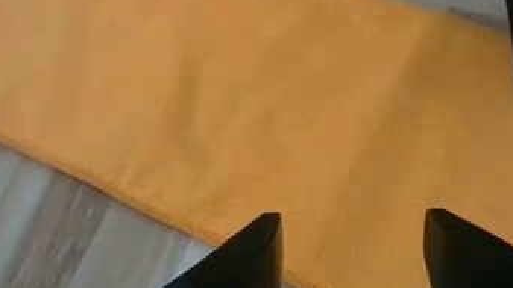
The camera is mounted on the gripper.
<question>Project the fingertip-to-yellow towel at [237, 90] vector onto the approach axis: how long is it?</question>
<answer>15.7 centimeters.</answer>
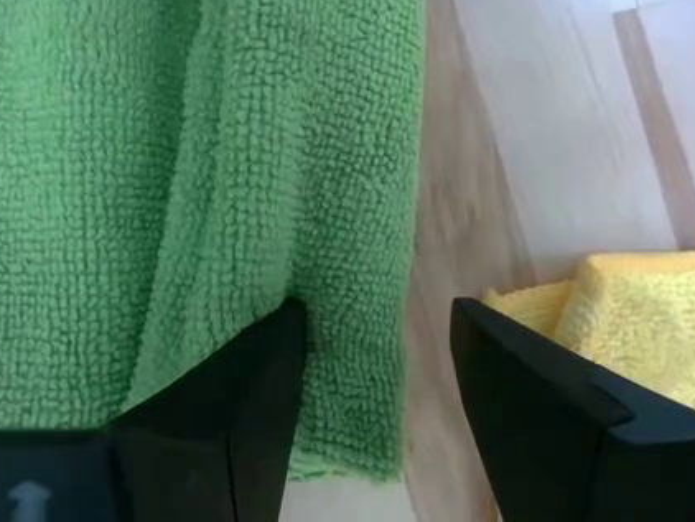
<question>Project the fingertip-to-green towel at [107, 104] vector onto the approach axis: how long is it?</question>
<answer>2.9 centimeters.</answer>
